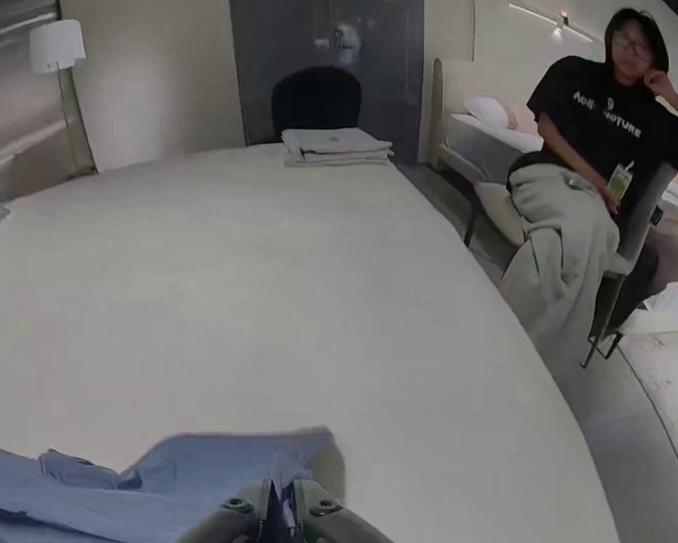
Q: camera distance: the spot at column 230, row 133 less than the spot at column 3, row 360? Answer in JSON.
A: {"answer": false}
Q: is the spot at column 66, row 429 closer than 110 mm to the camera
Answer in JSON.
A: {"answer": false}
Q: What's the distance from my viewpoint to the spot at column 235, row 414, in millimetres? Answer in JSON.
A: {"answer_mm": 284}
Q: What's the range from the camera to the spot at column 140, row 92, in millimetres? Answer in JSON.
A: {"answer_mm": 2191}
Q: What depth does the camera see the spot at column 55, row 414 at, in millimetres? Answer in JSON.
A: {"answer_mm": 252}
